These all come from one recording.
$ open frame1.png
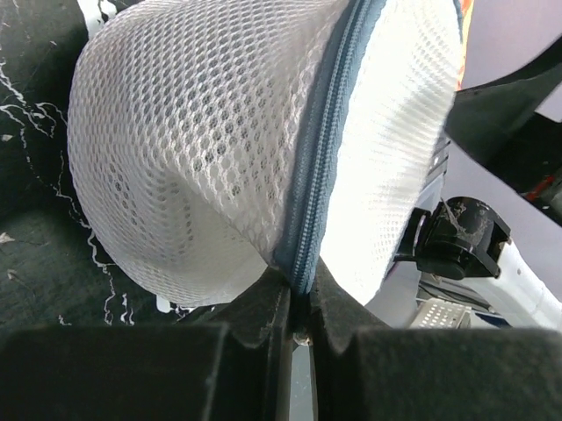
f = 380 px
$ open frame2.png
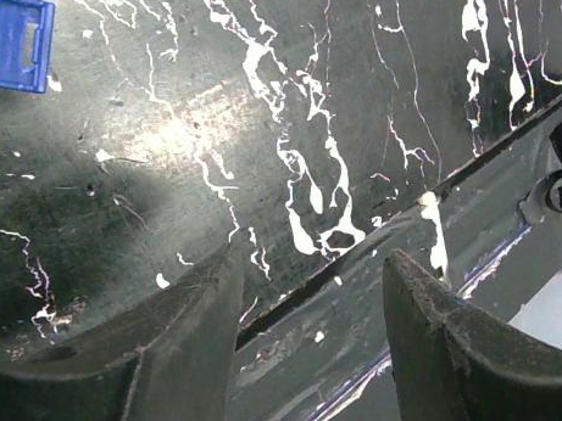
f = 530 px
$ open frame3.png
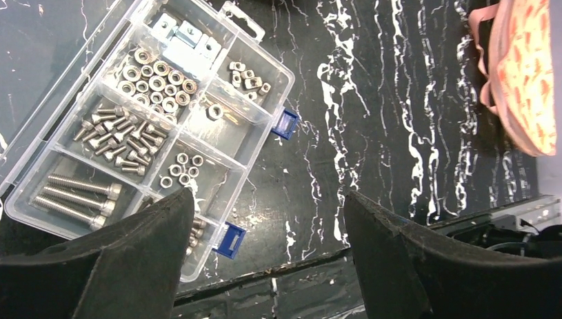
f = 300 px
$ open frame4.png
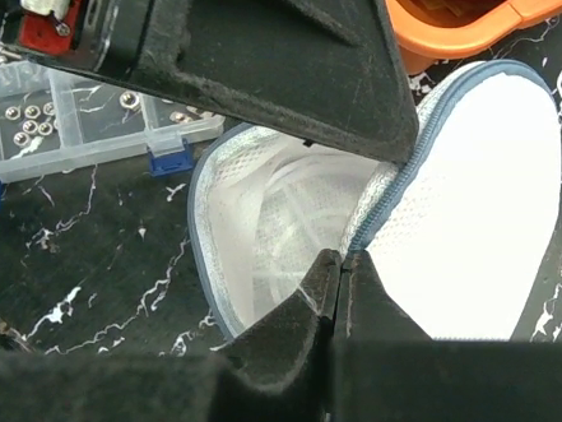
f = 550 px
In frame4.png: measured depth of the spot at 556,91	16.5 inches
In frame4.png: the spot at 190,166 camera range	15.1 inches
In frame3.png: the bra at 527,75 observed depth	21.2 inches
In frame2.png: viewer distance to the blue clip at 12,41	6.0 inches
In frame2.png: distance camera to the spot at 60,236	7.6 inches
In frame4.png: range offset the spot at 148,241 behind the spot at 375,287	11.2 inches
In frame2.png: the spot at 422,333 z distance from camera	3.6 inches
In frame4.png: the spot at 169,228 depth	15.6 inches
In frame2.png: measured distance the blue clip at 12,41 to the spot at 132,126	2.2 inches
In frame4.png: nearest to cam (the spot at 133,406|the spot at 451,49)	the spot at 133,406
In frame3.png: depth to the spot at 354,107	14.3 inches
